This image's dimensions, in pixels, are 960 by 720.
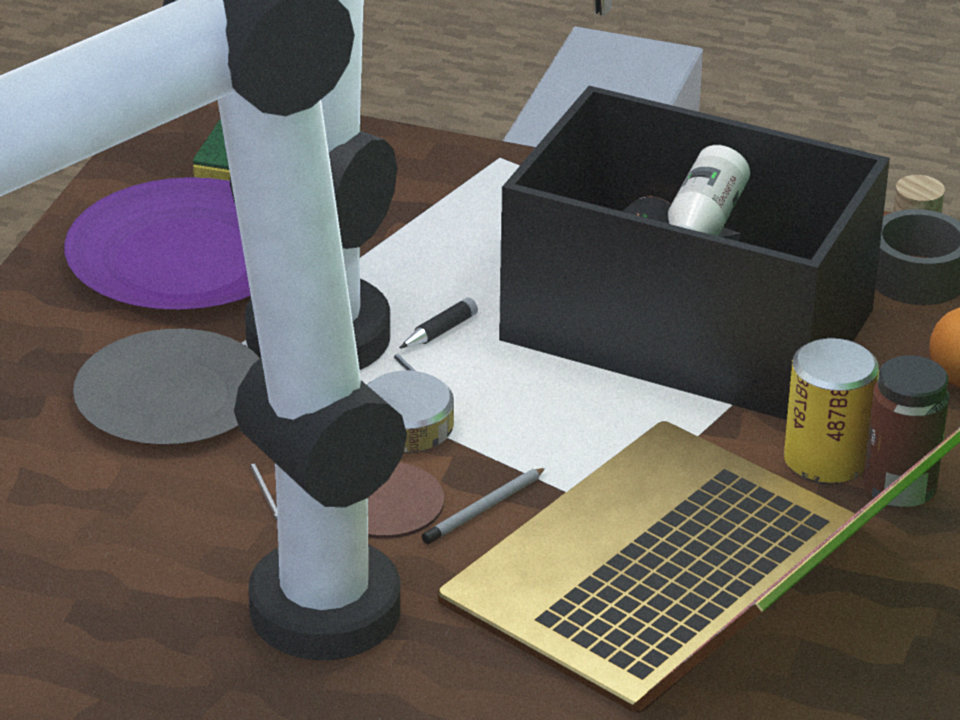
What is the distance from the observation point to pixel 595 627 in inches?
90.75

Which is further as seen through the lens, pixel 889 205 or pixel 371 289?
pixel 889 205

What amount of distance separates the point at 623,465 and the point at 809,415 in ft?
0.554

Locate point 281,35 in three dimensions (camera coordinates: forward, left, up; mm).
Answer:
(1935, 135, 221)

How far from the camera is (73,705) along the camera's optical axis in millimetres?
2243

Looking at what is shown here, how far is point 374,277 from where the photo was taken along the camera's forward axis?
2.735 meters

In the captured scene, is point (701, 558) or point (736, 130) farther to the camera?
point (736, 130)

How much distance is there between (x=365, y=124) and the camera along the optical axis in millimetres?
2966

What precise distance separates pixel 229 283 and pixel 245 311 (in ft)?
0.308

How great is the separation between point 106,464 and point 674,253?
21.03 inches

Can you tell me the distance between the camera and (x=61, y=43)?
15.653 ft

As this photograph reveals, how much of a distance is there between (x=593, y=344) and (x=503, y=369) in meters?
0.086

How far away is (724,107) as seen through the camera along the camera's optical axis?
4624mm

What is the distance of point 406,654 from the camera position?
2.296 m

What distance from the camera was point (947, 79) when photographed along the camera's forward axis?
4705 millimetres

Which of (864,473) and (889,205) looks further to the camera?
(889,205)

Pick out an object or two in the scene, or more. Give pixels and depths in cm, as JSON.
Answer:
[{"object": "plate", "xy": [164, 385], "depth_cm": 258.3}, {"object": "pen", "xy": [481, 505], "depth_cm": 243.7}]

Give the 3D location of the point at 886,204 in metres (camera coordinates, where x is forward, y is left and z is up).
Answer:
(4.392, -0.629, 0.241)
